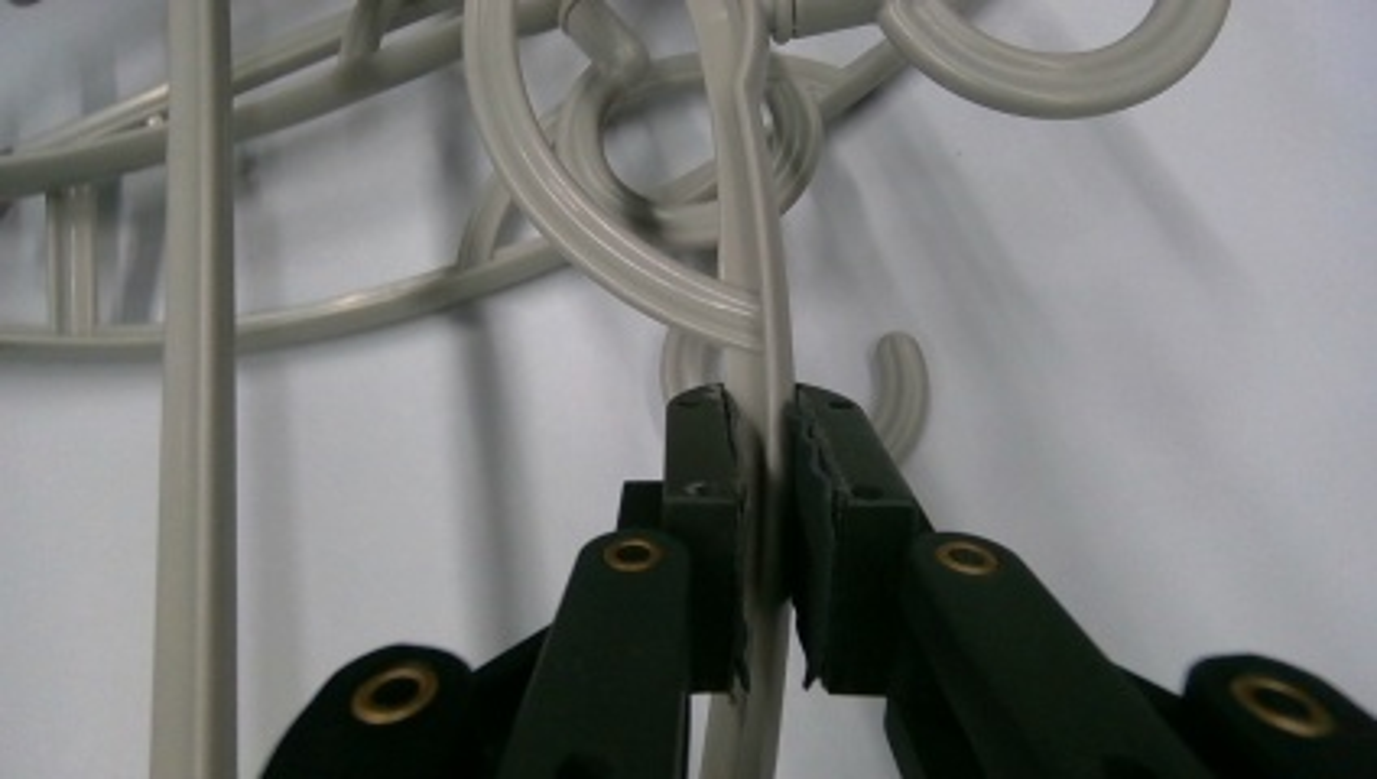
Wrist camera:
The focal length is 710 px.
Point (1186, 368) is 0.0 cm above the table.
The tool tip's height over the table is 5.4 cm.
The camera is 16.2 cm above the table.
